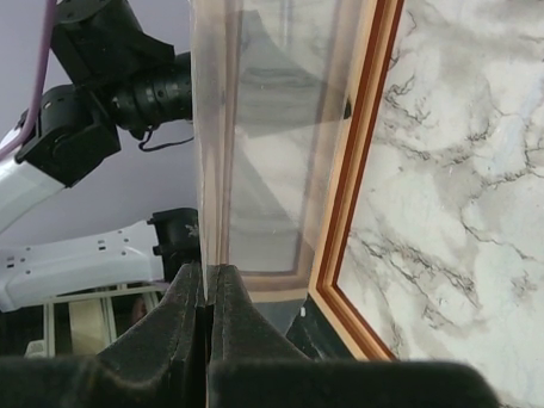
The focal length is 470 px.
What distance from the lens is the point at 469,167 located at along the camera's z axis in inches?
12.40

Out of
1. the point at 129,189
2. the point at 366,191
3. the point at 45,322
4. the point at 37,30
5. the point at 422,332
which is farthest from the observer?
the point at 45,322

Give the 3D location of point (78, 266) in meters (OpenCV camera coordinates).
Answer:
(-0.224, 0.072, 0.524)

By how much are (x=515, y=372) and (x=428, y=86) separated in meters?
0.195

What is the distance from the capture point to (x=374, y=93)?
0.393 m

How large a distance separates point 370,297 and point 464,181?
152 millimetres

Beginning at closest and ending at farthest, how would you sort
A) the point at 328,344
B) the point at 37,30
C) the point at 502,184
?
the point at 502,184, the point at 328,344, the point at 37,30

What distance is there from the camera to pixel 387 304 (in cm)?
40.6

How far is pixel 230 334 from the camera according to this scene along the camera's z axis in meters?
0.085

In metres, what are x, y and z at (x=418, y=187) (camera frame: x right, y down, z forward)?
(0.108, -0.012, 0.360)

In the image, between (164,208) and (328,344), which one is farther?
(164,208)

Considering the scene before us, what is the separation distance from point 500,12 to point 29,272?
1.637 ft

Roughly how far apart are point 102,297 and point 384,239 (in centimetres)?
277.0

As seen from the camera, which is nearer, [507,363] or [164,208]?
[507,363]

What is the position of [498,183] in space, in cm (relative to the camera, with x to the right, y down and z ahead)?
(13.7, -1.3, 29.6)

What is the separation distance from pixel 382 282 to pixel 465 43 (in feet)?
0.652

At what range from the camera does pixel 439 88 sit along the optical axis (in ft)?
1.090

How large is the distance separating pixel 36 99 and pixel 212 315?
15.10 inches

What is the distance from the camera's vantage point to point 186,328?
8.8cm

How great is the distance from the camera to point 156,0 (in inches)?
27.17

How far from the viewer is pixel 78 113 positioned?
395 mm

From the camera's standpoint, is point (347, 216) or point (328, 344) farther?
point (328, 344)

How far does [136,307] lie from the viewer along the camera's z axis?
2.944m
